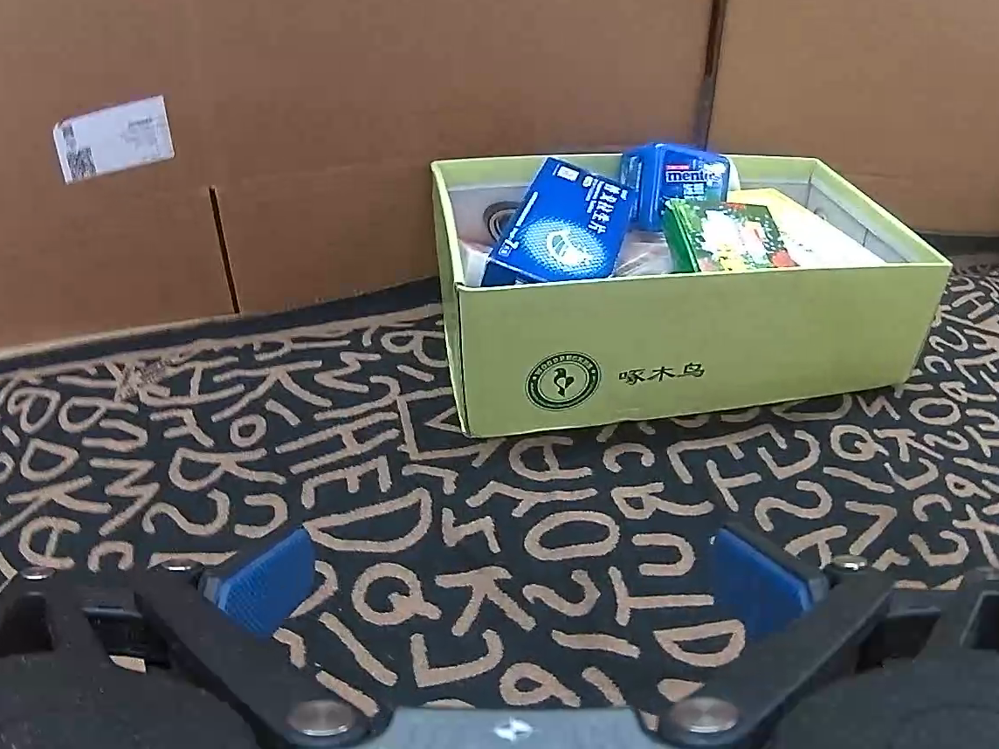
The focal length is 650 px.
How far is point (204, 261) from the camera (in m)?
0.39
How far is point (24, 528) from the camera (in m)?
0.25
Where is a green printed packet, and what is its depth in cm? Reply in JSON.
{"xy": [727, 235], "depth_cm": 31.4}
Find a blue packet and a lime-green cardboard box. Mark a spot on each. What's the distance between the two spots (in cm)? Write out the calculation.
Blue packet: pixel (561, 235), depth ~ 31.3 cm
Lime-green cardboard box: pixel (697, 340), depth ~ 30.2 cm
Difference across the image ~ 8.3 cm
Depth difference = 31.3 - 30.2 = 1.1 cm
Total distance = sqrt(difference across the image**2 + depth difference**2) = sqrt(8.3**2 + 1.1**2) = 8.4 cm
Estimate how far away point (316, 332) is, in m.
0.40
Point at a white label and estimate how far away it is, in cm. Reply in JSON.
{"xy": [116, 139], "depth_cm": 32.5}
